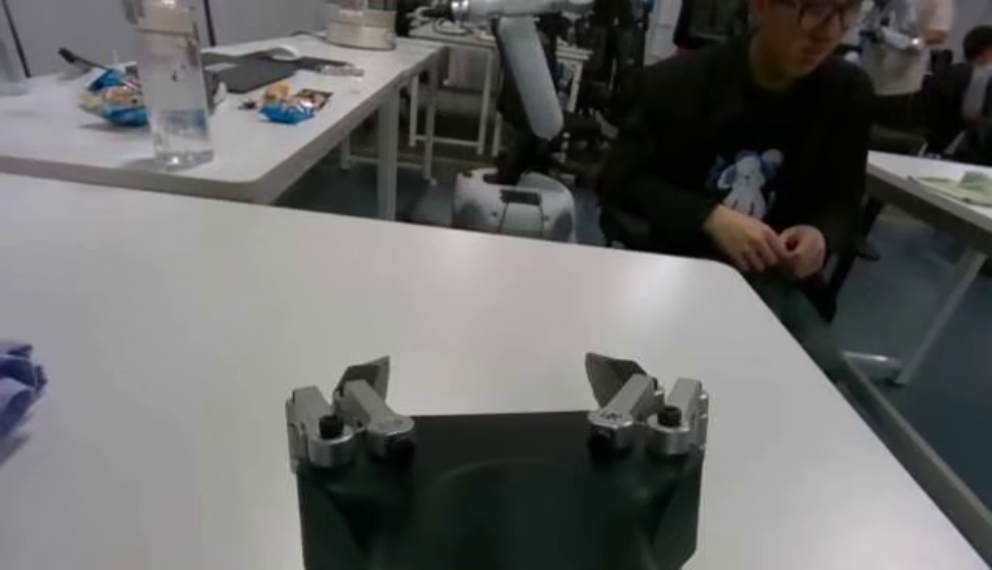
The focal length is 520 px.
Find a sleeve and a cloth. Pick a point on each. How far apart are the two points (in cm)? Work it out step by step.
Sleeve: at (636, 189), depth ≈ 106.2 cm
Cloth: at (693, 107), depth ≈ 102.8 cm
Difference across the image ≈ 19.2 cm
Depth difference = 106.2 − 102.8 = 3.4 cm
Distance = √(difference across the image² + depth difference²) = √(19.2² + 3.4²) = 19.5 cm
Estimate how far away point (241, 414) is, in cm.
31.6
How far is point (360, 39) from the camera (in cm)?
202.2
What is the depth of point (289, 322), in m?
0.401
